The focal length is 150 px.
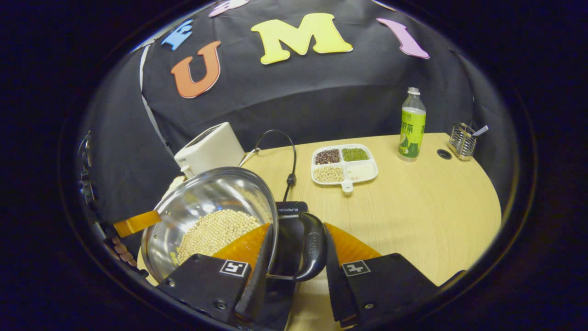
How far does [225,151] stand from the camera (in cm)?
42.4

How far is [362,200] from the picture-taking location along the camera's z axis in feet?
0.883

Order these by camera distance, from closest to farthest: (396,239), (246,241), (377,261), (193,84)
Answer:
(377,261) < (246,241) < (396,239) < (193,84)

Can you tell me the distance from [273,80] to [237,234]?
590 millimetres

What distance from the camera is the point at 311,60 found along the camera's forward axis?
417mm

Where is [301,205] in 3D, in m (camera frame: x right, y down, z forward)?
(0.009, 0.066, 0.232)

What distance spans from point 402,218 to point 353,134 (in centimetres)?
47.5

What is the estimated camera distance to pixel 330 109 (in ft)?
1.755

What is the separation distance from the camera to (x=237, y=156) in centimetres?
49.5

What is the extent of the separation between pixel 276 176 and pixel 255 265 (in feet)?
1.088

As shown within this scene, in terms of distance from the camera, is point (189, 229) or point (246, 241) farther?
point (189, 229)

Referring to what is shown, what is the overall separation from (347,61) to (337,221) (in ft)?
1.984

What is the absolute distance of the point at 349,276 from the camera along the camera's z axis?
0.178ft

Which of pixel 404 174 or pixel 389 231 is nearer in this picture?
pixel 389 231

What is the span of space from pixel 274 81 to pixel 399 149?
20.42 inches

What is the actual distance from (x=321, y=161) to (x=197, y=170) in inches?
13.27

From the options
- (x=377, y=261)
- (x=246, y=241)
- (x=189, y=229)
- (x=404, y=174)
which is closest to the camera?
(x=377, y=261)

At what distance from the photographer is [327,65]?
422 mm

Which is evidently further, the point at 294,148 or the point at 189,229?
the point at 294,148

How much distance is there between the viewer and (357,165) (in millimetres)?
335

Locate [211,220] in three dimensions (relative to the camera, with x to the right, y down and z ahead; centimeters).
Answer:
(-14.6, 10.1, 21.1)

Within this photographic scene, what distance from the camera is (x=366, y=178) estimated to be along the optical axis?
29.9 cm

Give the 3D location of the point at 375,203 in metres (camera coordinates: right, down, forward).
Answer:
(0.156, 0.075, 0.251)
